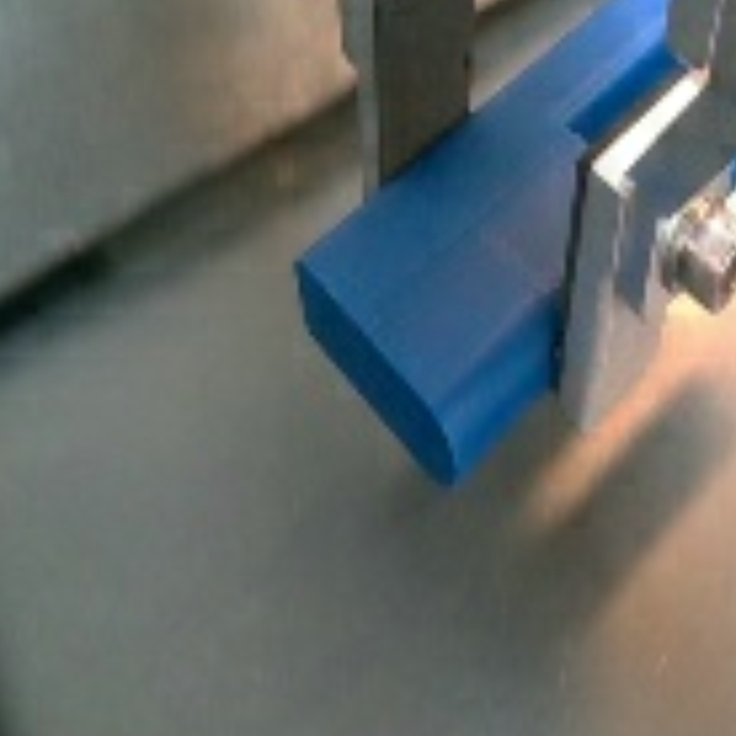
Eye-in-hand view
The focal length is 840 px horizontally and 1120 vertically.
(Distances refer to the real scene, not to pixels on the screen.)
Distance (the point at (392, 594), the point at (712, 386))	7.9 centimeters.
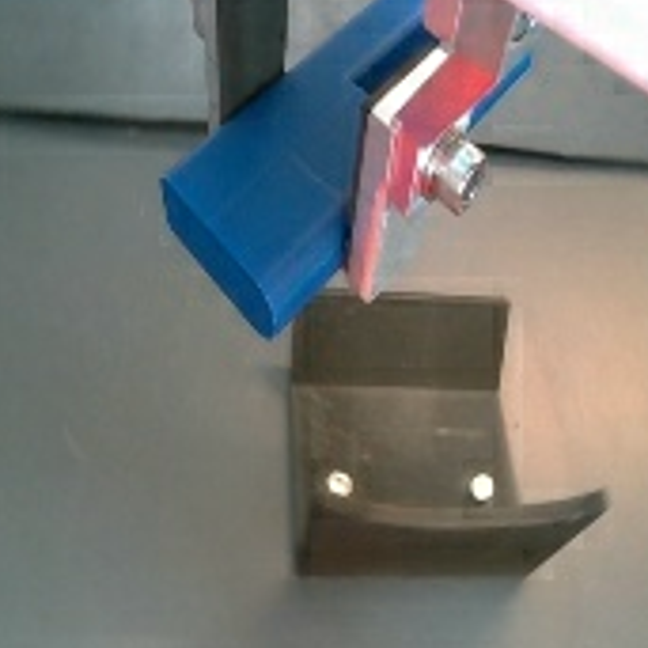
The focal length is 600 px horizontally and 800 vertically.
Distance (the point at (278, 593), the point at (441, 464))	10.1 centimeters.
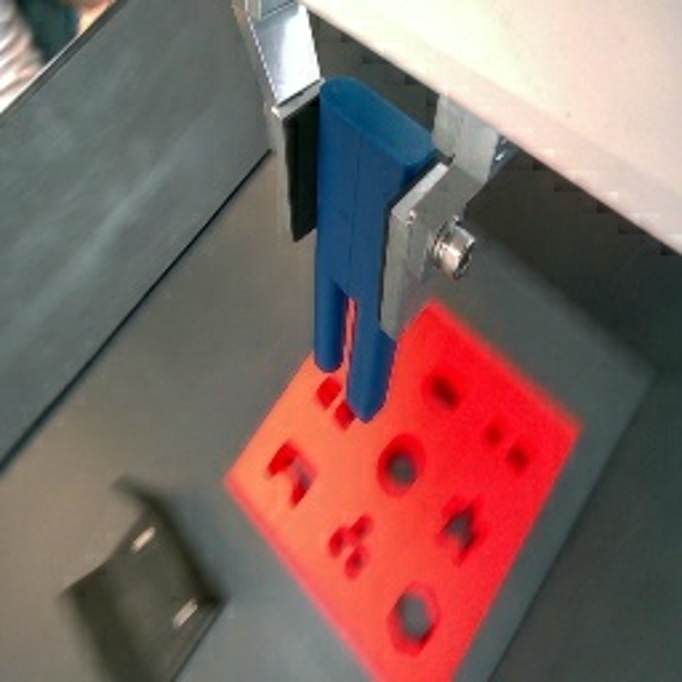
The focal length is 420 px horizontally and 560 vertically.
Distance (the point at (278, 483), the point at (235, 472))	4.4 centimeters.
